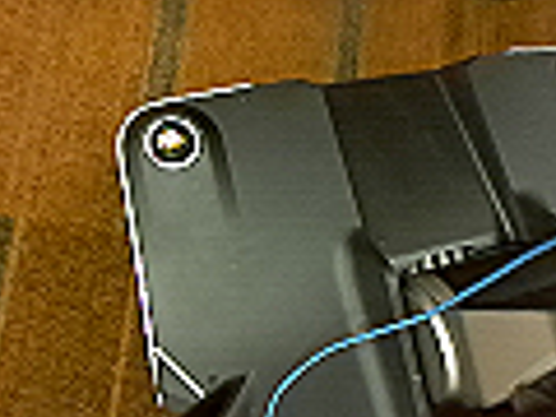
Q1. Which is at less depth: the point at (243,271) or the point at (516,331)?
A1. The point at (516,331)

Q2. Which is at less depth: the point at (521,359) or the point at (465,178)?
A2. The point at (521,359)

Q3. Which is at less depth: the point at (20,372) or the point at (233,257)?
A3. The point at (233,257)

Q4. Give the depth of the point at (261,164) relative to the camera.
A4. 17.4 inches

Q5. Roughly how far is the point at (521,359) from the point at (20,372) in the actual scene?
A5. 26.9 inches

